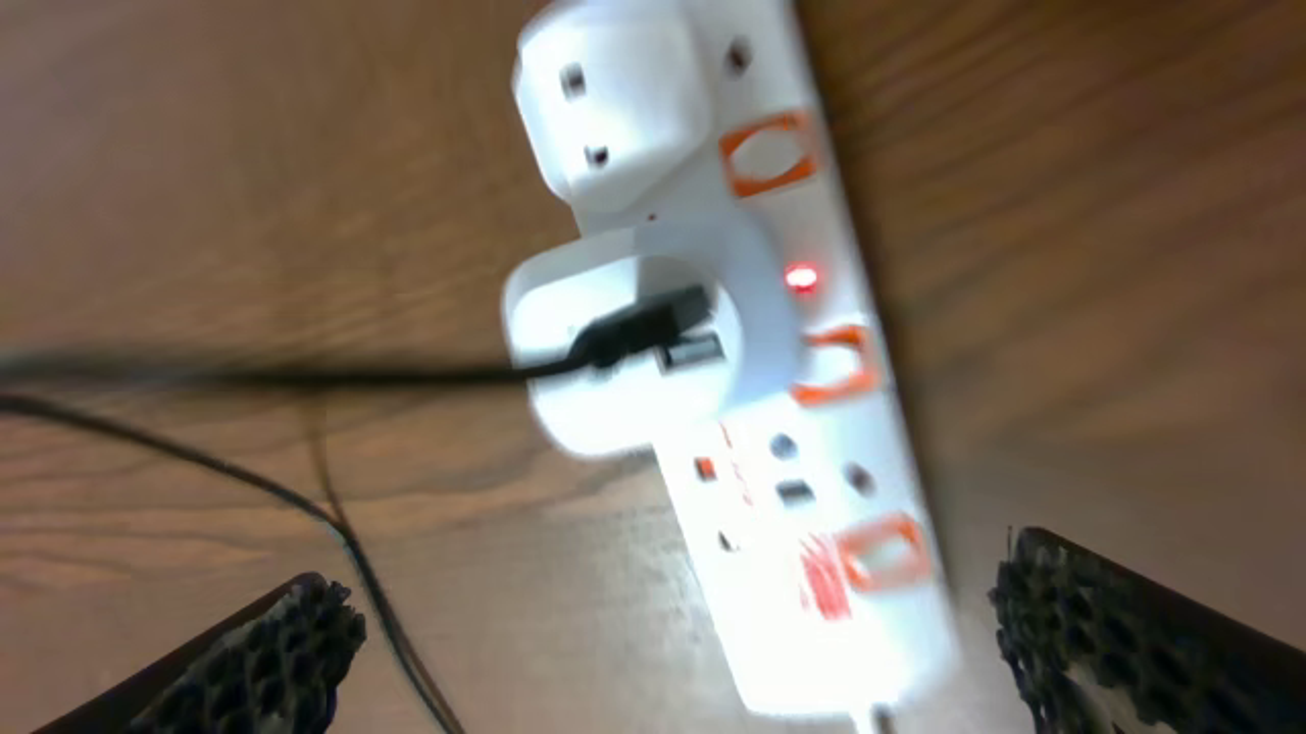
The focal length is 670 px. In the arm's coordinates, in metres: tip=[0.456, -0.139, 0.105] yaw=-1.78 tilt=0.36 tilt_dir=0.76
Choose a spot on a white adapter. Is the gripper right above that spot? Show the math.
White adapter: pixel (605, 410)
Where the gripper would land: (744, 425)
Error right in the picture ≈ -0.028 m
Error up in the picture ≈ 0.009 m
Picture right, in the arm's axes = (cos(yaw), sin(yaw)) = (cos(-1.78), sin(-1.78)) = (-0.208, -0.978)
Picture up, in the arm's axes = (-sin(yaw), cos(yaw)) = (0.978, -0.208)
Move = error right × picture right + error up × picture up = -0.028 × (-0.208, -0.978) + 0.009 × (0.978, -0.208) = (0.015, 0.026) m
New position = tip + move = (0.456, -0.139) + (0.015, 0.026) = (0.471, -0.113) m
Length of the move = √(0.015² + 0.026²) = 0.030 m
Lined up (within 0.02 m)? 0.030 ≥ 0.02, so no
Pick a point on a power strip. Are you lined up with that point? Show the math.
Power strip: pixel (790, 472)
Where the gripper would land: (744, 425)
Error right in the picture ≈ 0.013 m
Error up in the picture ≈ -0.013 m
Picture right, in the arm's axes = (cos(yaw), sin(yaw)) = (cos(-1.78), sin(-1.78)) = (-0.208, -0.978)
Picture up, in the arm's axes = (-sin(yaw), cos(yaw)) = (0.978, -0.208)
Move = error right × picture right + error up × picture up = 0.013 × (-0.208, -0.978) + (-0.013) × (0.978, -0.208) = (-0.015, -0.010) m
New position = tip + move = (0.456, -0.139) + (-0.015, -0.010) = (0.441, -0.149) m
Length of the move = √((-0.015)² + (-0.010)²) = 0.018 m
Lined up (within 0.02 m)? 0.018 < 0.02, so yes
